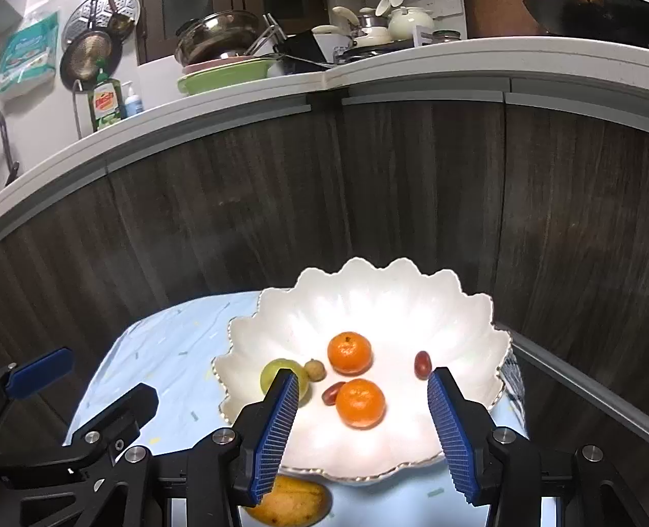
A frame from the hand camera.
Prompt: what is distance of pixel x=333, y=516 to the camera
[cm] Roughly is fine.
Response: 20

Prompt: Which is the more faraway one, pixel x=240, y=384 or pixel x=97, y=323?
Response: pixel x=97, y=323

Prompt: Could you check which is nearer to the camera, pixel x=472, y=354 or pixel x=489, y=151?
Response: pixel x=472, y=354

Prompt: What distance separates pixel x=614, y=347 from the camera? [cm] Roughly is fine.
Response: 24

Prompt: Camera-to-pixel x=521, y=151 range? [cm] Roughly is fine.
Response: 29

Prompt: In the actual world, pixel x=489, y=151 is how far from pixel x=97, y=323? [cm] Roughly is fine.
Response: 71

